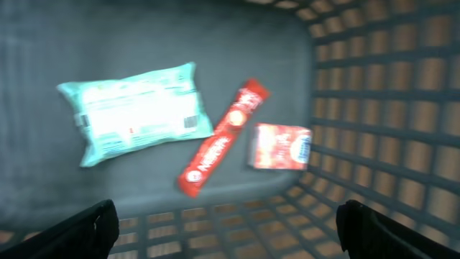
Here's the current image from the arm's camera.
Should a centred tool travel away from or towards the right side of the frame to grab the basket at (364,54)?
Towards.
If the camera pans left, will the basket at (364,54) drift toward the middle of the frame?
No.
